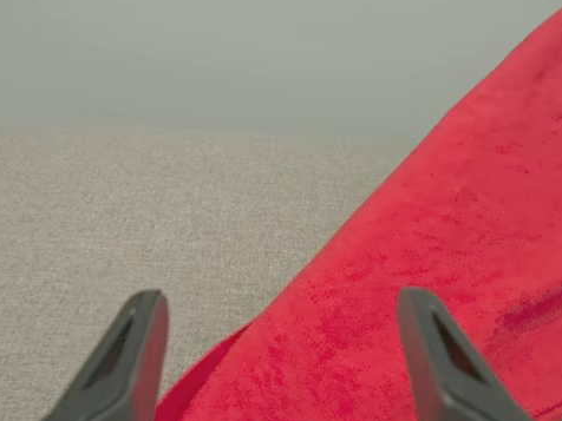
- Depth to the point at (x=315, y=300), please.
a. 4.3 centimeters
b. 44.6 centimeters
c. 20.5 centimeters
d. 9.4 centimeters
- c.
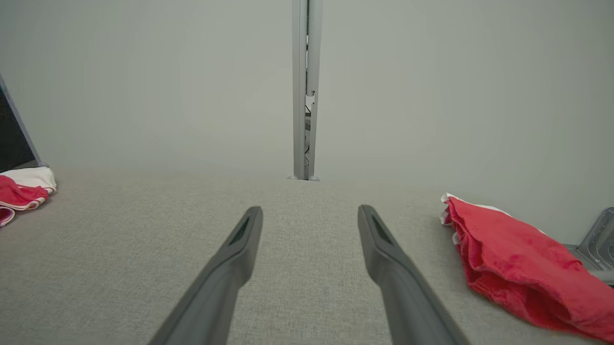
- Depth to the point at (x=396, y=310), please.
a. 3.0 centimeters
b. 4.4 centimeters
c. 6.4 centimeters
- c.
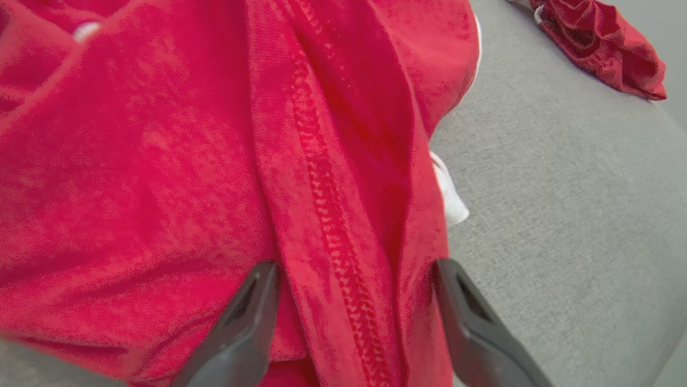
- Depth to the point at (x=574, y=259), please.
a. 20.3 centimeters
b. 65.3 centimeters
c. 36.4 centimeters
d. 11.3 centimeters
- a.
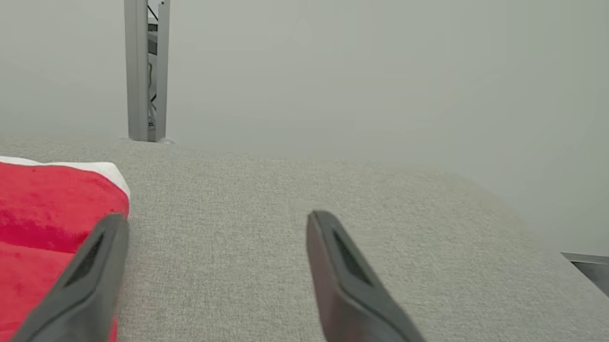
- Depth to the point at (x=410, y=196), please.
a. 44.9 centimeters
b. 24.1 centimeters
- a.
